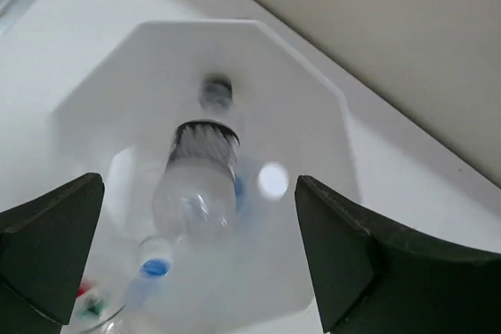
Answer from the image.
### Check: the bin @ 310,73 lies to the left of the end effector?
no

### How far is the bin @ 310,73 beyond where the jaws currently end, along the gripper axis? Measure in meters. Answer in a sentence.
The along-axis distance from the fingertips to the bin @ 310,73 works out to 0.130 meters.

